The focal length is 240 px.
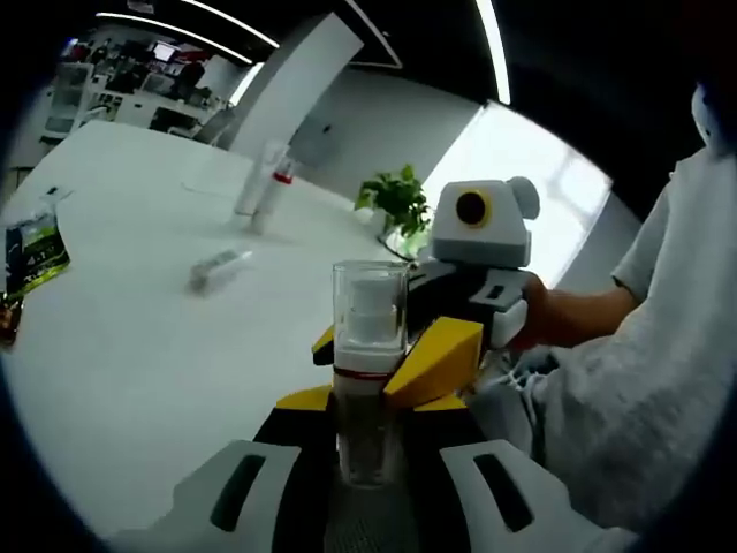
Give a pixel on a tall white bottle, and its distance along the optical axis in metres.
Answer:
(263, 181), 0.383 metres

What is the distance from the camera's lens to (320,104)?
3162mm

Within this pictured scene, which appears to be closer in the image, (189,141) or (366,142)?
(189,141)

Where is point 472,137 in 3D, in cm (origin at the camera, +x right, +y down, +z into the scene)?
(112.3, -155.9, 226.1)

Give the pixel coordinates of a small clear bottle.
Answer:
(219, 269)

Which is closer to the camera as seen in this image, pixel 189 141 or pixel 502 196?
pixel 502 196

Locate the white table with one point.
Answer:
(127,346)

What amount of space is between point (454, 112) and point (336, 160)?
5.450 feet

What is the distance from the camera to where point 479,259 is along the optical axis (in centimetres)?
16.9

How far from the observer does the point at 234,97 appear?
3433 millimetres

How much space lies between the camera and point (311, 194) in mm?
1120

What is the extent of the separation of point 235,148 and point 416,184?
7.501 feet

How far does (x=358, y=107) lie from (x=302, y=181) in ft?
8.055

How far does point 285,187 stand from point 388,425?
0.451m

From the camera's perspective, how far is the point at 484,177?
7.329 ft

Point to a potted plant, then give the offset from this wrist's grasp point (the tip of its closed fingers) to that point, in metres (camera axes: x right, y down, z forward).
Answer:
(397, 207), offset (0.123, -0.380, 1.016)

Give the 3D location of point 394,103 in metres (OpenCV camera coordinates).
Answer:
(0.288, -2.305, 2.651)

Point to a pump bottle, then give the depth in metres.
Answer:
(369,369), 0.082 metres

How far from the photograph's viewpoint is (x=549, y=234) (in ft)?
6.347

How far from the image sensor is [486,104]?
7.012 feet

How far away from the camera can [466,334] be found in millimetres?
89

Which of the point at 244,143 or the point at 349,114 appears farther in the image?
the point at 349,114
